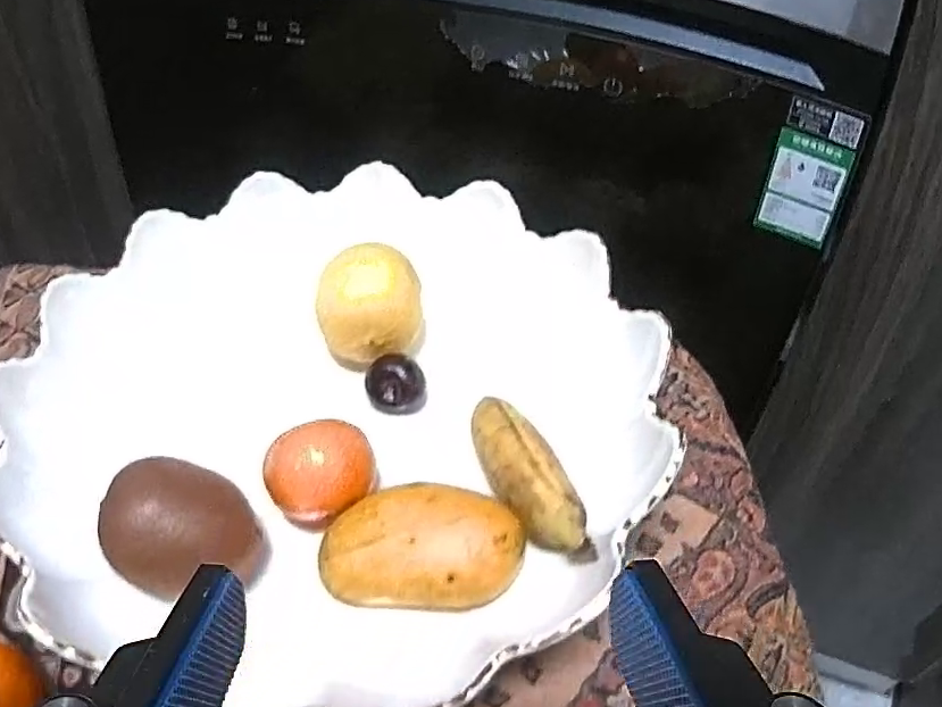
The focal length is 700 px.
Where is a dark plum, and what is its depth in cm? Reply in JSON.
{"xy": [393, 382], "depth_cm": 31.7}
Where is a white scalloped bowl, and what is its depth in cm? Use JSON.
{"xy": [191, 351], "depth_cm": 34.0}
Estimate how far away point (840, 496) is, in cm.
47.6
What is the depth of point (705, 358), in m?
0.459
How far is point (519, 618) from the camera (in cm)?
23.5
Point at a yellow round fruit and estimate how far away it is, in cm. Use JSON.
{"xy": [368, 300], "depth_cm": 31.7}
